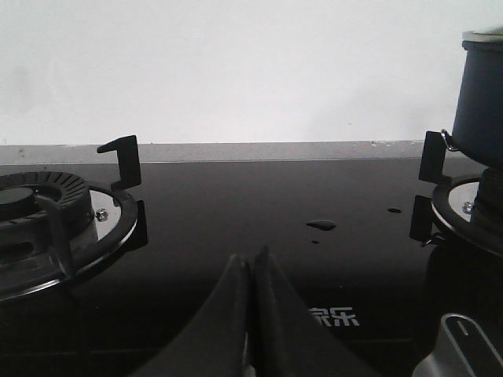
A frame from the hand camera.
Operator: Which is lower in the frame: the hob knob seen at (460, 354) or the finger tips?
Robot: The hob knob seen at (460, 354)
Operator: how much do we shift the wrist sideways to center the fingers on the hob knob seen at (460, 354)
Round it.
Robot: Right 4 inches
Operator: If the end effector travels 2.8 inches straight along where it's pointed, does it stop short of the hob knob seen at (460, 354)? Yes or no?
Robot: No
